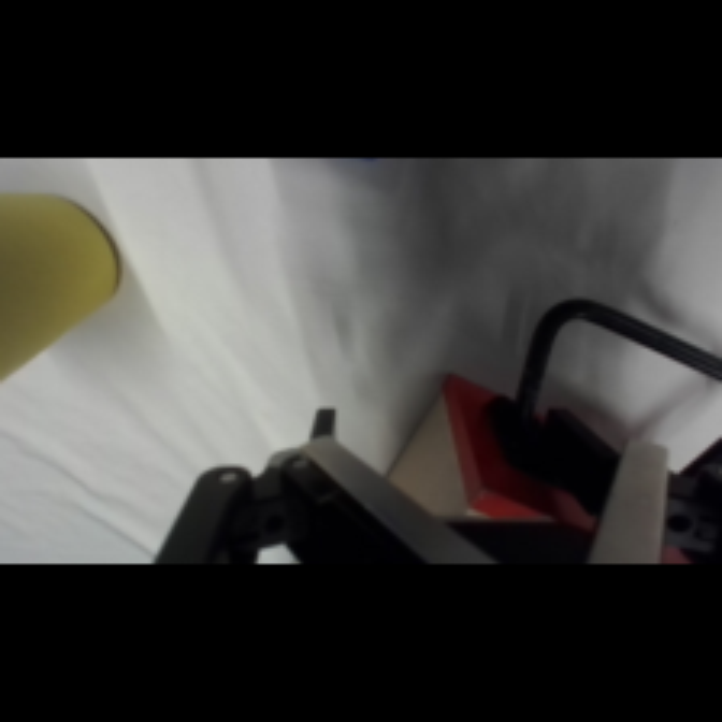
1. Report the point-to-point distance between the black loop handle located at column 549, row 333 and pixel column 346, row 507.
approx. 4.5 in
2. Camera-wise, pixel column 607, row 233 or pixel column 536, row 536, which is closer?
pixel column 536, row 536
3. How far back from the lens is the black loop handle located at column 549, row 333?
approx. 6.2 in
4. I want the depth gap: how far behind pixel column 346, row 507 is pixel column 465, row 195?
approx. 2.8 in
